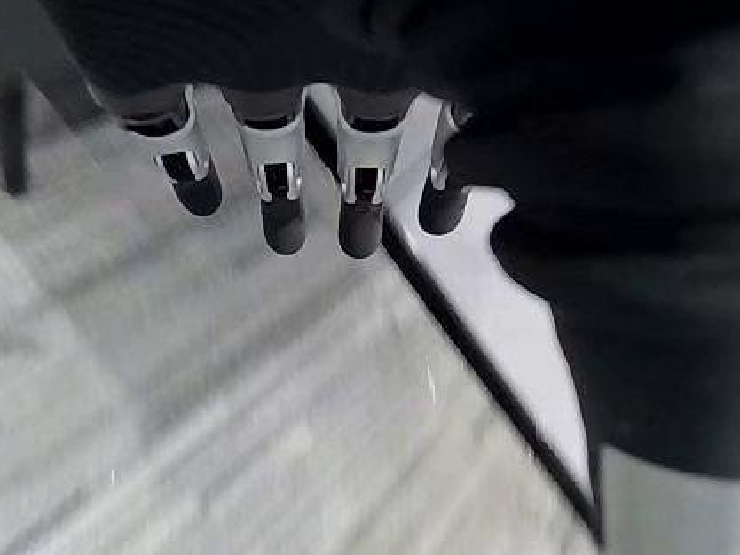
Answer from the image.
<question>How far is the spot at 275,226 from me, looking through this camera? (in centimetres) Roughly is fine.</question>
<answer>18 centimeters</answer>
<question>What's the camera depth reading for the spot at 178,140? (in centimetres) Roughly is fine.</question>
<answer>14 centimeters</answer>
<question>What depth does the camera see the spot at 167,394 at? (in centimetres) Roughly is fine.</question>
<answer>59 centimeters</answer>
